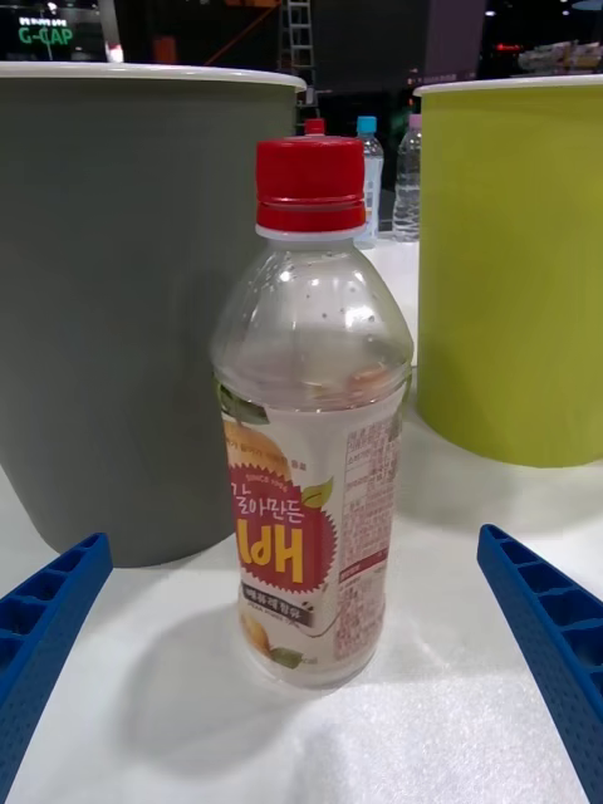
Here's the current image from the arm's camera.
What's the depth to the bottle at (313, 369) in mm? Tell me briefly.
Maybe 137 millimeters.
Width of the bottle at (313, 369) please. Use mm. Tell me briefly.
Roughly 56 millimeters.
